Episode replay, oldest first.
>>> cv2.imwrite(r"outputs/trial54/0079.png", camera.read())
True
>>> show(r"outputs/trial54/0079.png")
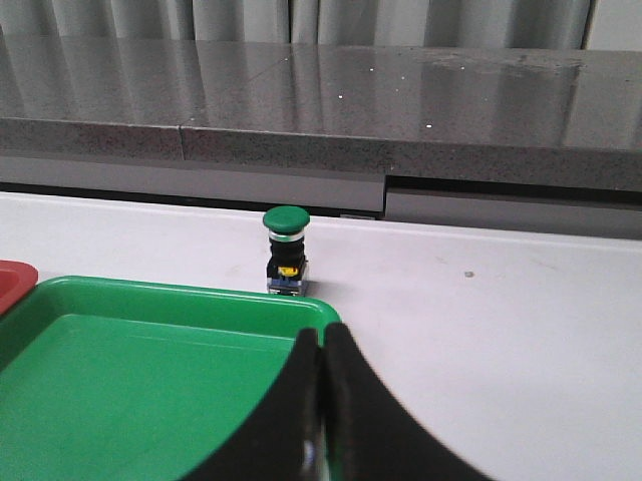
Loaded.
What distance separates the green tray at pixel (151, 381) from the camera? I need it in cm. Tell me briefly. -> Roughly 34cm.
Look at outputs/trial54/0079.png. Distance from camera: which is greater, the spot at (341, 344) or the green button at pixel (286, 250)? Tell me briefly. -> My answer is the green button at pixel (286, 250).
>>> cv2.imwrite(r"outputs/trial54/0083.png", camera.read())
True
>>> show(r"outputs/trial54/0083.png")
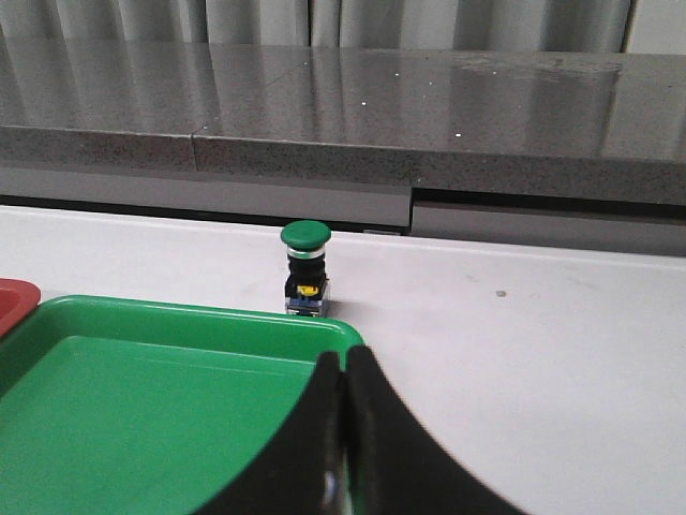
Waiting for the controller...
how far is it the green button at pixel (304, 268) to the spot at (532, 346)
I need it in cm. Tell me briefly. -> About 18cm apart.
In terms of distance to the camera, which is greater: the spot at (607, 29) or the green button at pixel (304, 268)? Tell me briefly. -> The spot at (607, 29) is further.
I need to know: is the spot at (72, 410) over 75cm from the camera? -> Nope
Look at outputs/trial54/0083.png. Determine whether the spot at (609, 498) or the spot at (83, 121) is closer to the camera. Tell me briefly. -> That would be the spot at (609, 498).
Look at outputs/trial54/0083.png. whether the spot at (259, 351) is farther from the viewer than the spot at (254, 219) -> Nope
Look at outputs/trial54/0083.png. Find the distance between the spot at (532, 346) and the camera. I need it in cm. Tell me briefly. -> Maybe 40cm.
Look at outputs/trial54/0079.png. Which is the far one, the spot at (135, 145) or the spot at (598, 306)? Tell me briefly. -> My answer is the spot at (135, 145).
